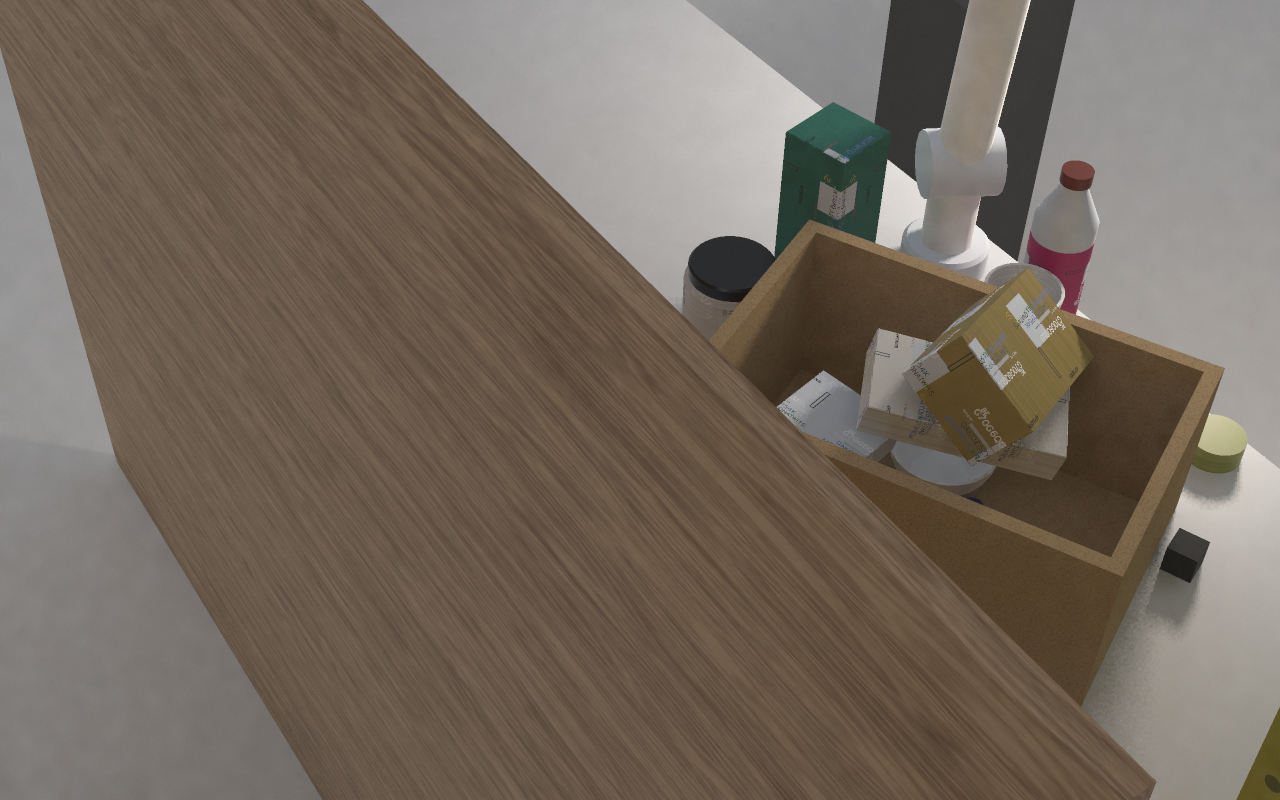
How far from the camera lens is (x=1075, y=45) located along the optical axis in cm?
382.1

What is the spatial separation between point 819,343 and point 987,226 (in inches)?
62.29

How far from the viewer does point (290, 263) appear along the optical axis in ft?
4.841

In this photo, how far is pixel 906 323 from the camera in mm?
1536

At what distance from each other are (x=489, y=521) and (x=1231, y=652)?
24.61 inches

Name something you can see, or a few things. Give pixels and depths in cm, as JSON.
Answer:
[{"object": "cylinder", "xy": [1220, 445], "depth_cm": 154.8}, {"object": "cube", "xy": [1184, 555], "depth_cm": 144.6}]

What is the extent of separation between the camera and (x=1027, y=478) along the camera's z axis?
1.542m

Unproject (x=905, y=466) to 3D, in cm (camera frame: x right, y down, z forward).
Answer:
(23.2, 5.8, 149.5)

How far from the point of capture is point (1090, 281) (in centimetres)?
322.9

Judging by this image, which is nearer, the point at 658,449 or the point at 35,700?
the point at 658,449

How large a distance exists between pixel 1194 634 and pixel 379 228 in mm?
747

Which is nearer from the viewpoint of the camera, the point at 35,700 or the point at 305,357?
the point at 305,357

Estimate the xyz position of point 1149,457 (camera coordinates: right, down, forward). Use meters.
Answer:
(0.443, 0.050, 1.487)

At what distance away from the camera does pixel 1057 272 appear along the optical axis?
1.621 metres

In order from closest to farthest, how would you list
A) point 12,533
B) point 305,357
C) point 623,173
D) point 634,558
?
1. point 634,558
2. point 305,357
3. point 623,173
4. point 12,533

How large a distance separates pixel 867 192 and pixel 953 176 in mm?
93

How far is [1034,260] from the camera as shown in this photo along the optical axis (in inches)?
64.16

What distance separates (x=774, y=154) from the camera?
1.897 metres
